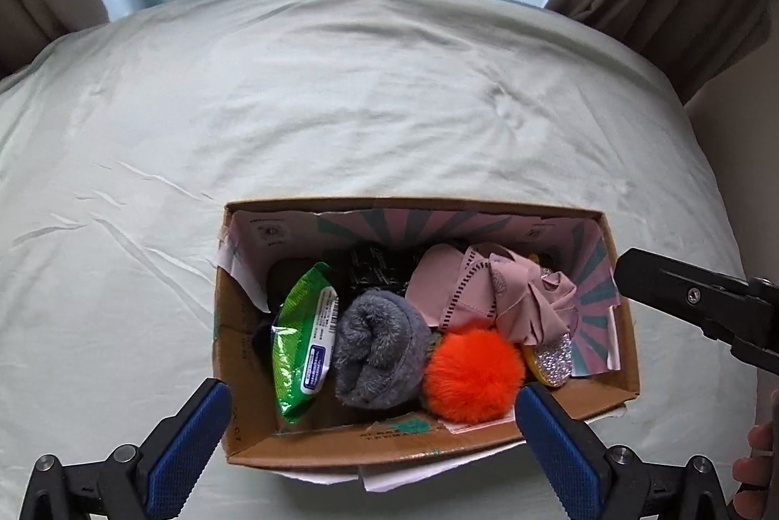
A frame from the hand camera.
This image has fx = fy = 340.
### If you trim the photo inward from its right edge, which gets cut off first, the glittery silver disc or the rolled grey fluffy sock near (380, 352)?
the glittery silver disc

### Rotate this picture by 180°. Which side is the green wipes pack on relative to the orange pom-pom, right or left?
right

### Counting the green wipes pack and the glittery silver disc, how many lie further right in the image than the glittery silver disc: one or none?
none

